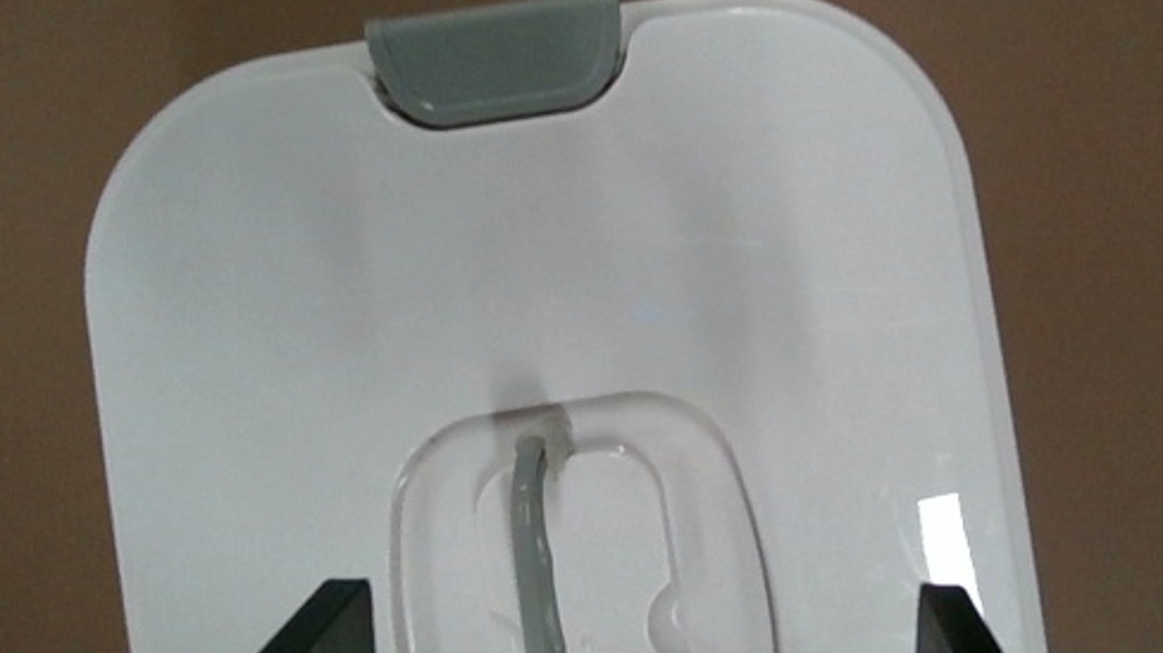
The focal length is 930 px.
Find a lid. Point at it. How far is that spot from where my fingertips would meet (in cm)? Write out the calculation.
Where the fingertips would meet: pixel (645, 633), depth: about 16.4 cm
Lid: pixel (713, 272), depth: about 23.8 cm
Ahead = object depth - fingertip depth = 23.8 - 16.4 = 7.4 cm
Right of the fingertips: about 1.3 cm
Down from the fingertips: about -6.5 cm
Total distance = sqrt(ahead^2 + right^2 + down^2) = sqrt(7.4^2 + 1.3^2 + (-6.5)^2) = 9.9 cm
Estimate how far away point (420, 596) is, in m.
0.24
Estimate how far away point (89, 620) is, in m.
0.38
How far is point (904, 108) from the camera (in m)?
0.24
